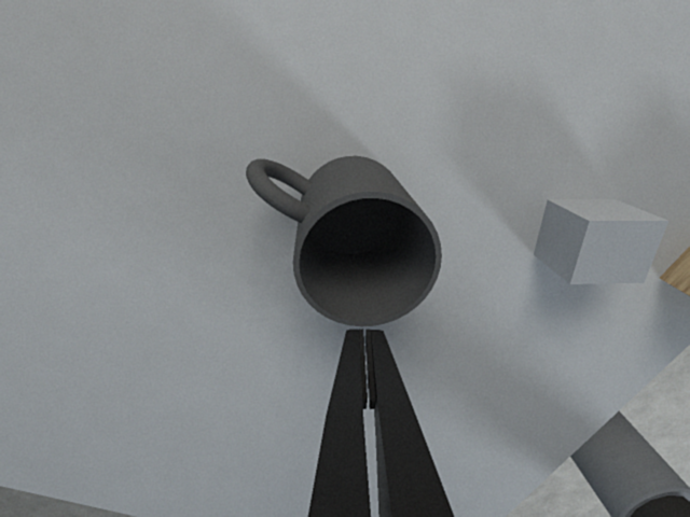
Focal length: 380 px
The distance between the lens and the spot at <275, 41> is 22 centimeters.
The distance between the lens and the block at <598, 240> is 24 centimeters.
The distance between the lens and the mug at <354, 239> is 28 centimeters.
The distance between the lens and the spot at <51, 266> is 27 centimeters.
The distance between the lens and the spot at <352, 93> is 24 centimeters.
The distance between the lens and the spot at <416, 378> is 34 centimeters.
